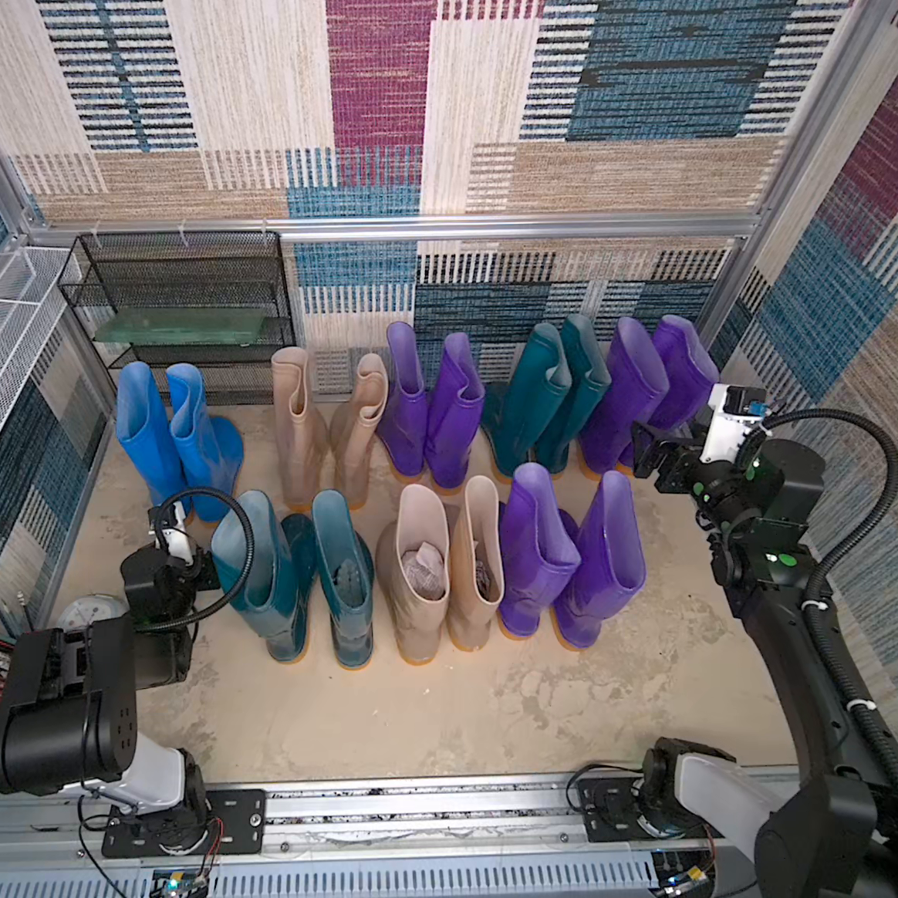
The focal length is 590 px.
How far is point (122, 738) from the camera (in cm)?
46.6
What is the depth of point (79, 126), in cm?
83.9
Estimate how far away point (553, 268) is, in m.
1.055
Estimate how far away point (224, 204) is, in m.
0.939
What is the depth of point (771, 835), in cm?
45.1
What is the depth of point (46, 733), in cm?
44.5
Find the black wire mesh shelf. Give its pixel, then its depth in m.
(220, 304), 1.096 m
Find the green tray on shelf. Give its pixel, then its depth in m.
(132, 325), 0.997 m
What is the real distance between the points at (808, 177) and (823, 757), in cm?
84.4
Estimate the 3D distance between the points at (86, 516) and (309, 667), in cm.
50.5
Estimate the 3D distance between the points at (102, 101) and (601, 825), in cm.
116.8
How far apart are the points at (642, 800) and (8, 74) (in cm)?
125.6
